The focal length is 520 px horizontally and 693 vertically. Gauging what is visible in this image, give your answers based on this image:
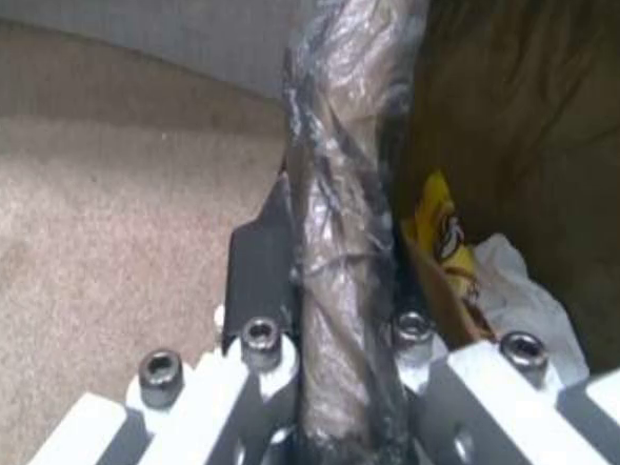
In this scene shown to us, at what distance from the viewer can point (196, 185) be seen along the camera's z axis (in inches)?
22.60

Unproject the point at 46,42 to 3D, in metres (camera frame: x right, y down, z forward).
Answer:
(-0.347, -0.188, 0.633)

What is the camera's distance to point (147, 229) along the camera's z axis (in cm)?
54.5

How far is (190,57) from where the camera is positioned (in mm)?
620

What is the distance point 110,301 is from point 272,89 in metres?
0.268

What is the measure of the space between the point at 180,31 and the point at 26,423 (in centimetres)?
36.0

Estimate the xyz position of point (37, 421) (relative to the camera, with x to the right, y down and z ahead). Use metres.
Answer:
(-0.249, 0.130, 0.450)

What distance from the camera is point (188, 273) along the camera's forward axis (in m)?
0.530

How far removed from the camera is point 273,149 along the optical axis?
60.5 cm

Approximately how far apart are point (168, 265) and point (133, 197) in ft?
0.262

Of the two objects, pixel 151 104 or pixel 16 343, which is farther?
pixel 151 104

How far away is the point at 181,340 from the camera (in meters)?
0.499

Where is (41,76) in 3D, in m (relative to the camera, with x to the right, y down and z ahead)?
(-0.341, -0.149, 0.612)

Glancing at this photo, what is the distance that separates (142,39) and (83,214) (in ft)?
0.625

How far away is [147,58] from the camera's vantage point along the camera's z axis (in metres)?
0.640

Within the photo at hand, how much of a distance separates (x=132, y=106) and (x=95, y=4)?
0.345 feet

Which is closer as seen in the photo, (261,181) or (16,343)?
(16,343)

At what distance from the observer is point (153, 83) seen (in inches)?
24.69

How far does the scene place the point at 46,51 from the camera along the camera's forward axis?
62.9 centimetres

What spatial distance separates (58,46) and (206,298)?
34.2 cm
